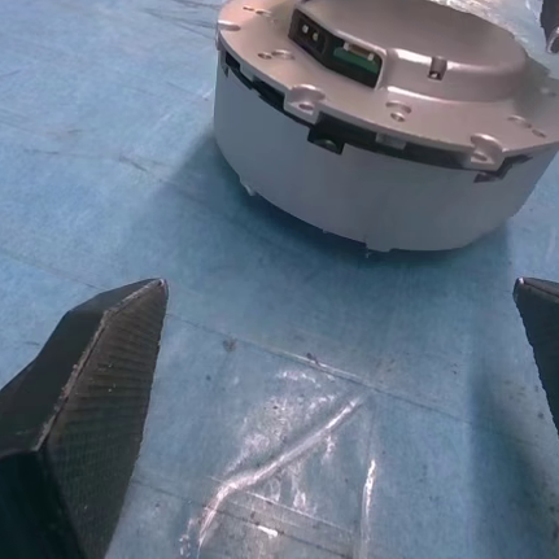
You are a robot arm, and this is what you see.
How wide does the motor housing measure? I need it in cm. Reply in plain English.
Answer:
7.9 cm wide.
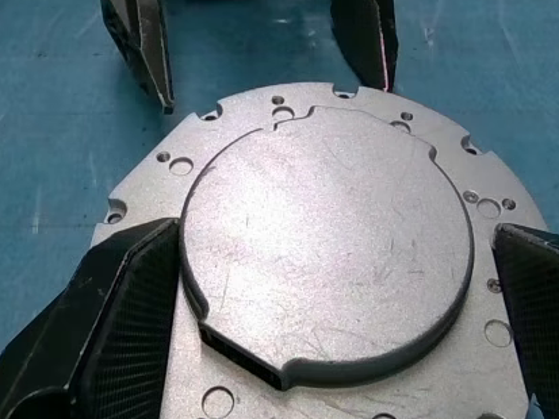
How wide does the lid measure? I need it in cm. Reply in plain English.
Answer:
5.3 cm wide.
